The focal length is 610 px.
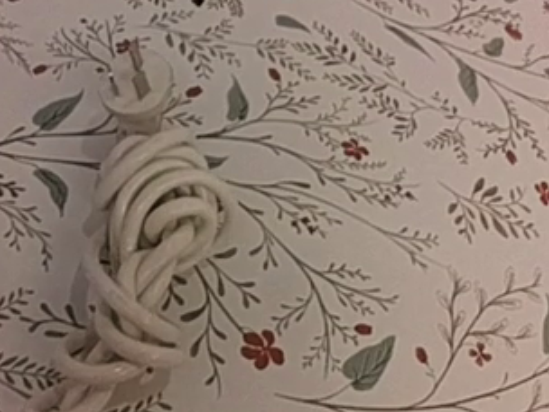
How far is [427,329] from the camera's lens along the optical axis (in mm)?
288

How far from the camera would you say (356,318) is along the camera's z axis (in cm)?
28.2

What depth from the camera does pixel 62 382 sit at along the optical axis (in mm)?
227

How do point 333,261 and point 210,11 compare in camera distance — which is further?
point 210,11

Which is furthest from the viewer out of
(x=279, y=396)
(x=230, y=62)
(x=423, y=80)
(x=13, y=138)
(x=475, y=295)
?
(x=423, y=80)

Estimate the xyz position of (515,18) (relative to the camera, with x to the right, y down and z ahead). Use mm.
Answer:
(193, -146, 450)

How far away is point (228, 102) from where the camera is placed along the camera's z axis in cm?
33.0

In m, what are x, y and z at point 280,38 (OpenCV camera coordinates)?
(0.004, -0.101, 0.365)

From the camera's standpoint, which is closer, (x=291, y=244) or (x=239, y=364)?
(x=239, y=364)

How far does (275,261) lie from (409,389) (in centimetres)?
8.6

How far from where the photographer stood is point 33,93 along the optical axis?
0.983ft

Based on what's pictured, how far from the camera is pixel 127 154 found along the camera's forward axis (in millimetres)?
245

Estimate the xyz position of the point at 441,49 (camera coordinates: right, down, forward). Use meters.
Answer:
(0.114, -0.106, 0.401)

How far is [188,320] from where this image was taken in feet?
0.858

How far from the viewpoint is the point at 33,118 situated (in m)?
0.292

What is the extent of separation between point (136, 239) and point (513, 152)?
0.247 m

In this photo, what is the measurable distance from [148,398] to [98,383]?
0.036 m

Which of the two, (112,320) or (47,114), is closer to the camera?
(112,320)

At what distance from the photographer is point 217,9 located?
0.365 metres

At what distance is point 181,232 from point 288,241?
7.1cm

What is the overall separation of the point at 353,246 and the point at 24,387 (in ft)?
0.545

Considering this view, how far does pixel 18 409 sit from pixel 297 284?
13.5 centimetres

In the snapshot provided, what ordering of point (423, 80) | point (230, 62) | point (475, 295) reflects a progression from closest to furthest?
point (475, 295)
point (230, 62)
point (423, 80)
